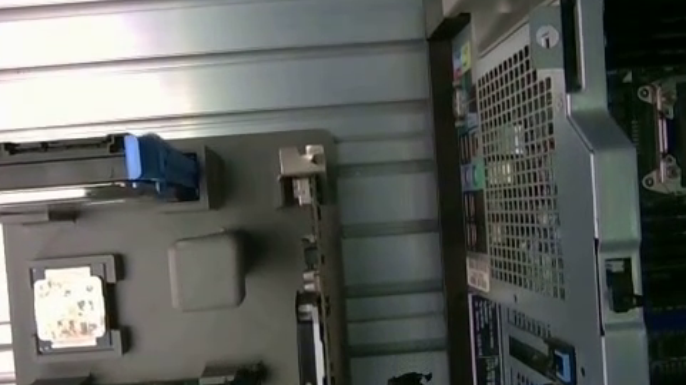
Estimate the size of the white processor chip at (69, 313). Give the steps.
Physical size: about 4.9 cm
Edge pixels: (67, 269), (72, 347)
Size in pixels = sqrt((72 - 67)^2 + (347 - 269)^2) = 78 px
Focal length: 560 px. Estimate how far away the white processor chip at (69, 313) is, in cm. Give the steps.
Depth = focal length * physical size / size in pixels = 560 * 4.9 / 78 = 35.2 cm
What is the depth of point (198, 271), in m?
0.23
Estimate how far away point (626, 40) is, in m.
0.35
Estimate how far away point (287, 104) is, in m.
0.37
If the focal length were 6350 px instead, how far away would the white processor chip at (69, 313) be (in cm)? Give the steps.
Depth = focal length * physical size / size in pixels = 6350 * 4.9 / 78 = 398.9 cm
